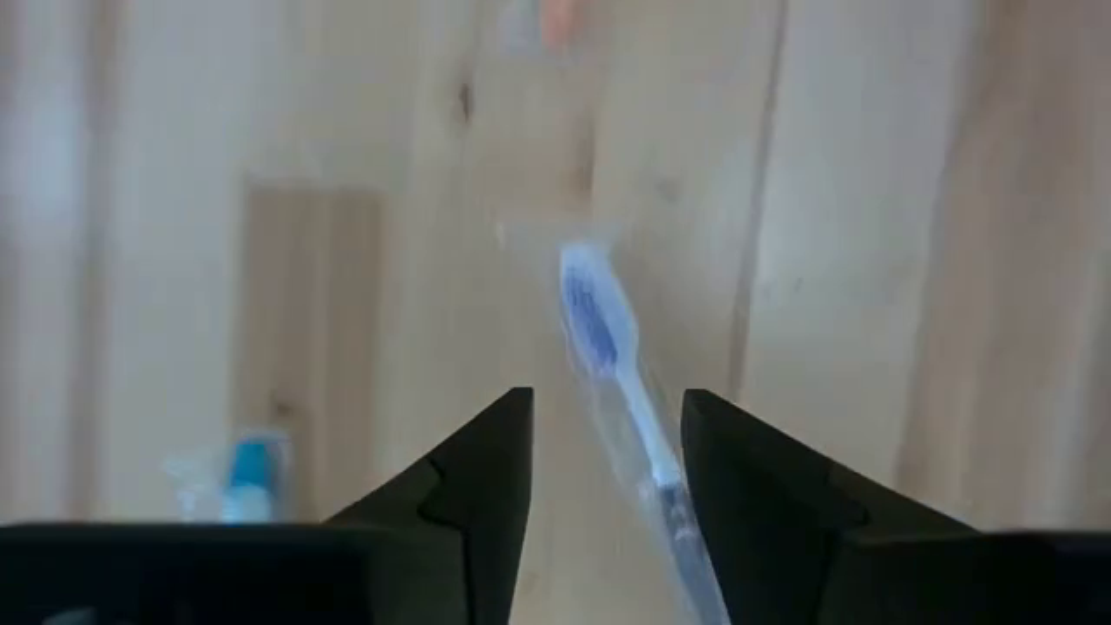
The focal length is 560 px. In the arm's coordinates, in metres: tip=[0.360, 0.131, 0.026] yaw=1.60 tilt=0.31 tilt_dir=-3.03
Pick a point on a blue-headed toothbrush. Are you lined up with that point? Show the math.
Blue-headed toothbrush: pixel (611, 355)
Spot straight below the gripper: (600, 379)
Error right in the picture ≈ 0.003 m
Error up in the picture ≈ 0.007 m
Picture right, in the arm's axes = (cos(yaw), sin(yaw)) = (cos(1.60), sin(1.60)) = (-0.029, 1.000)
Picture up, in the arm's axes = (-sin(yaw), cos(yaw)) = (-1.000, -0.029)
Move = error right * picture right + error up * picture up = 0.003 * (-0.029, 1.000) + 0.007 * (-1.000, -0.029) = (-0.007, 0.003) m
New position = tip + move = (0.360, 0.131) + (-0.007, 0.003) = (0.353, 0.134) m
Distance to move = sqrt((-0.007)^2 + 0.003^2) = 0.008 m
Lined up (within 0.02 m)? 0.008 < 0.02, so yes
